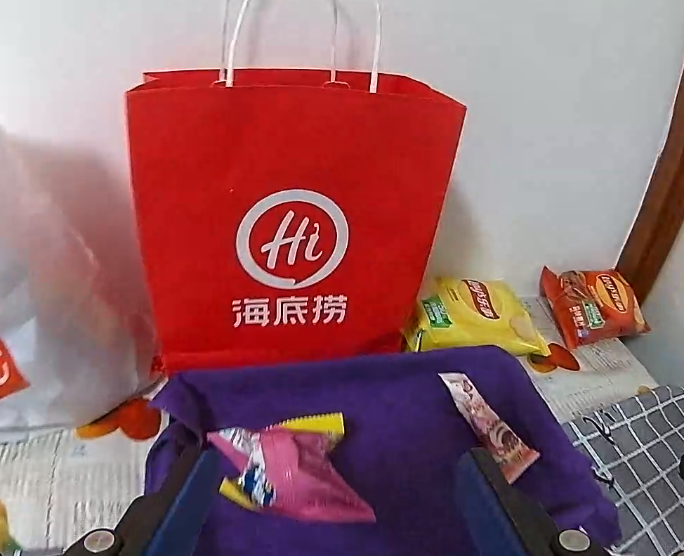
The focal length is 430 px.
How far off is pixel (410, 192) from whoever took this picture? Measured from the camera, pixel (410, 192) is 12.4 inches away.
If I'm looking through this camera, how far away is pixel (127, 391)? The scene depth at pixel (127, 391) is 13.5 inches.
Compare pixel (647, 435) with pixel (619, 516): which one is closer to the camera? Looking at pixel (647, 435) and pixel (619, 516), the camera sits closer to pixel (619, 516).
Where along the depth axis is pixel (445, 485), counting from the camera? Measured from the camera, pixel (445, 485) is 12.3 inches away.
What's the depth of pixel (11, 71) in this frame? Pixel (11, 71) has a depth from the camera of 10.1 inches.
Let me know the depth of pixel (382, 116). The z-distance from the camera to pixel (382, 116) is 10.9 inches.
